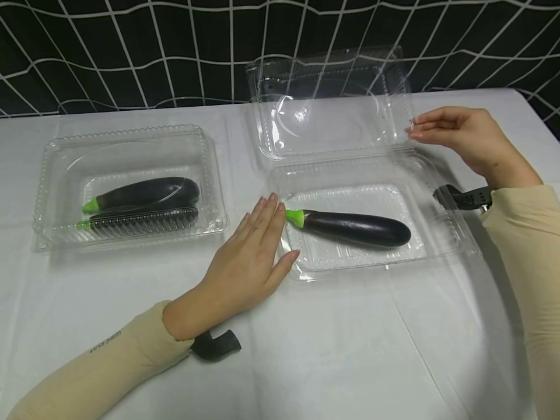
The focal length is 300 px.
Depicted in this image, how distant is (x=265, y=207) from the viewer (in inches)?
14.80

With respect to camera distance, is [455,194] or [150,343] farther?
[455,194]

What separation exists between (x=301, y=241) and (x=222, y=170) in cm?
17.3

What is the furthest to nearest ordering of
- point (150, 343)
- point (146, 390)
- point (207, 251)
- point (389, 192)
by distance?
point (389, 192)
point (207, 251)
point (146, 390)
point (150, 343)

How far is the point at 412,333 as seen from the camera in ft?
1.283

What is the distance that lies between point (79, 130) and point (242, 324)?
16.75 inches

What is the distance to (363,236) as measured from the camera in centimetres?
42.3

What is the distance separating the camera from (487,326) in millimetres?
410

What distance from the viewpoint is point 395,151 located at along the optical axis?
52.0cm

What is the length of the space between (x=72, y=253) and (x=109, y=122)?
25.9cm

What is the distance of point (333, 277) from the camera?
16.14 inches

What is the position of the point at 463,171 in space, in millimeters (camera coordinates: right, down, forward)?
(279, -65, 516)

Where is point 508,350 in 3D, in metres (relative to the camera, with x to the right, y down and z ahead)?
(0.266, 0.184, 0.401)

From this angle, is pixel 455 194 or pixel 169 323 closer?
pixel 169 323

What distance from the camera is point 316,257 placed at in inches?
16.58

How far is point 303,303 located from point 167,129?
0.303 m

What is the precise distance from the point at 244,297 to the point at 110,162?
0.308 m

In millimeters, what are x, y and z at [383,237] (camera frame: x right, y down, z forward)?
(133, 40, 423)

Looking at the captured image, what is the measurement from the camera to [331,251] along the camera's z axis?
1.404 feet

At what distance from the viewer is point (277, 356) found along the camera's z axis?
35.8 centimetres

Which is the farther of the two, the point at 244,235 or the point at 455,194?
the point at 455,194

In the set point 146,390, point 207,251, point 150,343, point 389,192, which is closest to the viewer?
point 150,343

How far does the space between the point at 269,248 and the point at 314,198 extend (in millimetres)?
156
